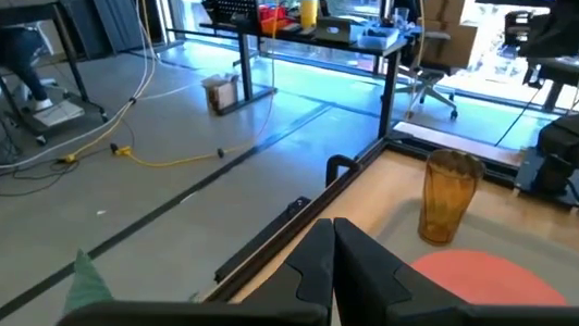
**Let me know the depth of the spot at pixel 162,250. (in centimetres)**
That's 174.8 centimetres.

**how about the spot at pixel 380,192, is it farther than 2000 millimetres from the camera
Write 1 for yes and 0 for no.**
0

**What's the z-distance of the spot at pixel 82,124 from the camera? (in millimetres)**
Around 2961 millimetres.

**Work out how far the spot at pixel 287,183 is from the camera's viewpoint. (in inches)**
About 87.8 inches from the camera.

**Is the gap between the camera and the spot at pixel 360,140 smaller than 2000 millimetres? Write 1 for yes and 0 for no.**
0

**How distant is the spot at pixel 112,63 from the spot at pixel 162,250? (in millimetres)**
About 3463 millimetres apart.

